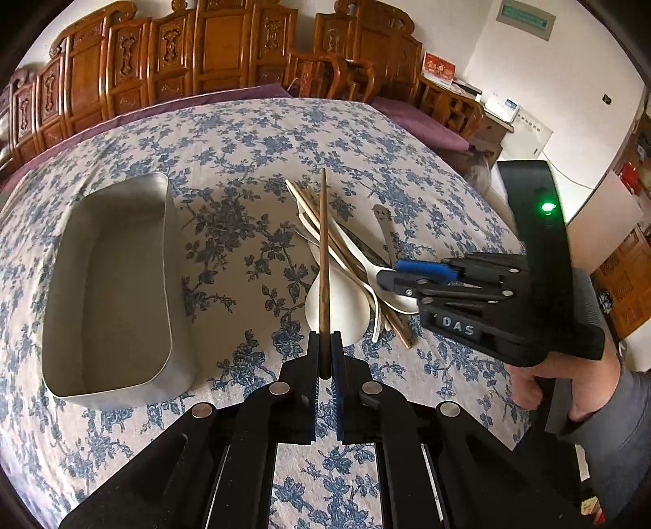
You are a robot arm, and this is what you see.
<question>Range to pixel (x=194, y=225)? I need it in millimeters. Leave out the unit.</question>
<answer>235</answer>
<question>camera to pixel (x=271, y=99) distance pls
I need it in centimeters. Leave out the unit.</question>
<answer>51</answer>
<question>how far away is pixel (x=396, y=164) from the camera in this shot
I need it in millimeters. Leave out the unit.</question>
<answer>395</answer>
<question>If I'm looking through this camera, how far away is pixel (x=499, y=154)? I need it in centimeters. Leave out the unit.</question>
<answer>128</answer>
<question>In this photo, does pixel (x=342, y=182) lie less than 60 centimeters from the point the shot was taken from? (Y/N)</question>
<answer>Y</answer>
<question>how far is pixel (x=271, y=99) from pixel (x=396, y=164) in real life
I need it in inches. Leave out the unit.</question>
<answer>15</answer>
